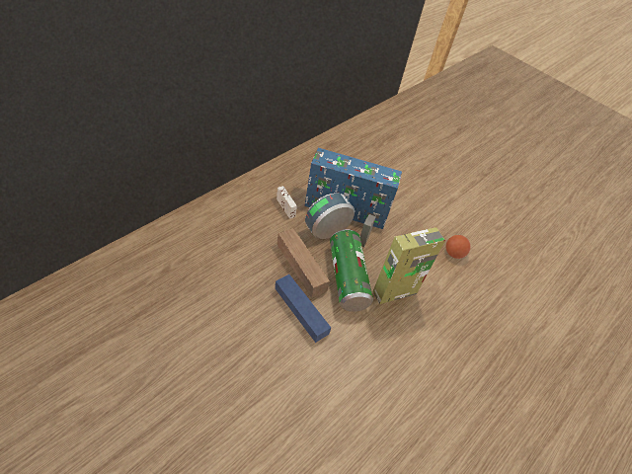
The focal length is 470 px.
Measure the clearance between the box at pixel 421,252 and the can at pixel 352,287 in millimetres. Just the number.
12
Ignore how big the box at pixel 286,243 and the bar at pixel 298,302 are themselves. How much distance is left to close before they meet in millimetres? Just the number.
14
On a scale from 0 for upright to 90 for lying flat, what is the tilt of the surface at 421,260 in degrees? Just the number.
0
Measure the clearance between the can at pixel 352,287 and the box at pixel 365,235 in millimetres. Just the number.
8
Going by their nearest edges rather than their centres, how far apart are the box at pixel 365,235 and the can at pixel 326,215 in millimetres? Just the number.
24
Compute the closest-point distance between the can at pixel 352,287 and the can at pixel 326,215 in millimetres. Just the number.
16
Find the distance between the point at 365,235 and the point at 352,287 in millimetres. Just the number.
130
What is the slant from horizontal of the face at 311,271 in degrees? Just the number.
1
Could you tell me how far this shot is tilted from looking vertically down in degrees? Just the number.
40
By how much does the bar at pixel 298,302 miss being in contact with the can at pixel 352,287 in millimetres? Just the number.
36
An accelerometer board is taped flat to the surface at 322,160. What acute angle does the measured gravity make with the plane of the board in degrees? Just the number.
89
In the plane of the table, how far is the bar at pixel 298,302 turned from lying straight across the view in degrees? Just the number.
54
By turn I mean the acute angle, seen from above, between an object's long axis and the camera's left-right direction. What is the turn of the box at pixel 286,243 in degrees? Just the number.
60
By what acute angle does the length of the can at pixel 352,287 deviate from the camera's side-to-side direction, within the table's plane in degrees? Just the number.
84
